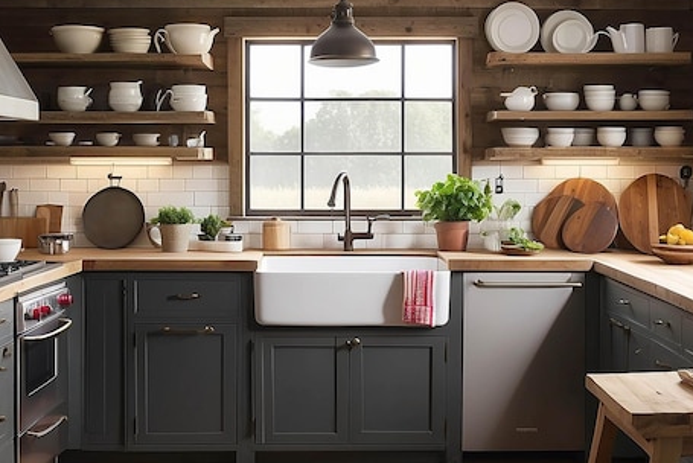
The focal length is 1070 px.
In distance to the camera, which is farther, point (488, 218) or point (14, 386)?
point (488, 218)

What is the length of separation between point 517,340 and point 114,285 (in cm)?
194

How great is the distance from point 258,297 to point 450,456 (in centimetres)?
119

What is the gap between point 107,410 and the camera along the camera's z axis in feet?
16.9

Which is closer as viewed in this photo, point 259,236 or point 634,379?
point 634,379

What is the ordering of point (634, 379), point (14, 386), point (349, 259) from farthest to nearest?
point (349, 259), point (14, 386), point (634, 379)

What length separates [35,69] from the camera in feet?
19.4

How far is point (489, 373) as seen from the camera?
513cm

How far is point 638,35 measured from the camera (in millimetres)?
5646

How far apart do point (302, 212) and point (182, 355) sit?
48.8 inches

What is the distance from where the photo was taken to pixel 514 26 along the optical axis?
5.74m

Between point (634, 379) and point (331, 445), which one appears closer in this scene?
point (634, 379)

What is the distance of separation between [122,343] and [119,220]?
0.99 metres

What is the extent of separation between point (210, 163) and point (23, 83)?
1.20m

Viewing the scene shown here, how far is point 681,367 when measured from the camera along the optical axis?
394cm

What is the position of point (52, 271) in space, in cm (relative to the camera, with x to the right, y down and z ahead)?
(-129, 18, 476)

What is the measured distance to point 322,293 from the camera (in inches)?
197

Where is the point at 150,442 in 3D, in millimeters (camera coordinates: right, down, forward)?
(-935, 1005, 5154)

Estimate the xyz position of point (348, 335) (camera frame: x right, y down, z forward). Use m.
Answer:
(0.01, 0.49, 5.06)

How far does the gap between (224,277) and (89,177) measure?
1317mm

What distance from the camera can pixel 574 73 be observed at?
5828 millimetres

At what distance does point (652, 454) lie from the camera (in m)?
2.75

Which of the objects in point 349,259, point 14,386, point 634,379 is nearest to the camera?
point 634,379
